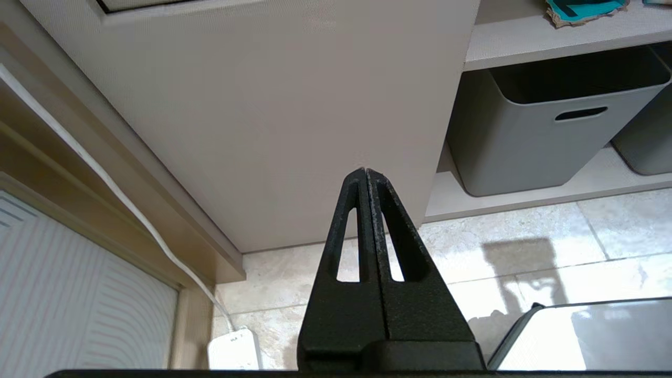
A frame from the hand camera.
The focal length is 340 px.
Input: Pick the farther one: point (311, 259) or point (640, 326). Answer in a sentence.
Output: That would be point (311, 259).
Input: Tell me if point (617, 58) is farther away than point (547, 85).
Output: no
Input: Please tell me the depth of point (407, 168) as seen from the camera. Answer in a sentence.
Output: The depth is 56.5cm.
Input: How much further from the camera does point (464, 289) appear to be than point (399, 55)? Tell me briefly.
Output: Close to 33.9cm.
